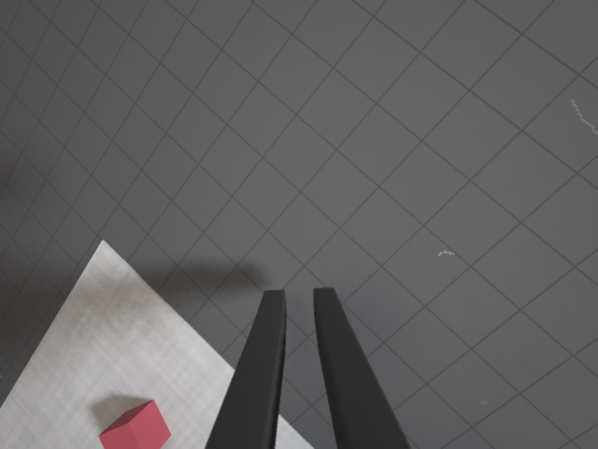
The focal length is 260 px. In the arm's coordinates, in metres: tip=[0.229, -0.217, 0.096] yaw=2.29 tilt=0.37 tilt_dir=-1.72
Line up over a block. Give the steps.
Block: pixel (136, 429)
Going straight down, the gripper lands at: (312, 281)
Offset right in the picture ≈ -0.096 m
Offset up in the picture ≈ -0.079 m
Picture right, in the arm's axes = (cos(yaw), sin(yaw)) = (cos(2.29), sin(2.29)) = (-0.659, 0.752)
Picture up, in the arm's axes = (-sin(yaw), cos(yaw)) = (-0.752, -0.659)
Move = offset right · picture right + offset up · picture up = -0.096 · (-0.659, 0.752) + (-0.079) · (-0.752, -0.659) = (0.123, -0.020) m
Goal = tip + move = (0.229, -0.217) + (0.123, -0.020) = (0.352, -0.237) m
Distance to move = √(0.123² + (-0.020)²) = 0.125 m
Lined up to begin with (within 0.02 m)? 0.125 ≥ 0.02, so no
